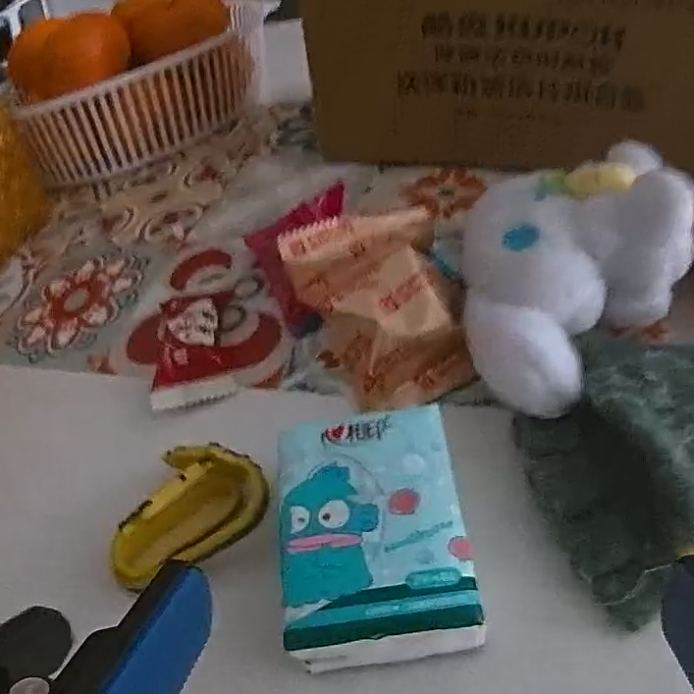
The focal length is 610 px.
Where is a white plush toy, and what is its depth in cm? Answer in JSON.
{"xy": [563, 252], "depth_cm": 20.2}
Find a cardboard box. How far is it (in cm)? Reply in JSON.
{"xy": [465, 31], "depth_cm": 26.6}
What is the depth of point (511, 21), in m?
0.257
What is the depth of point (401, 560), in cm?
15.2
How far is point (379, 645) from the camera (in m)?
0.146
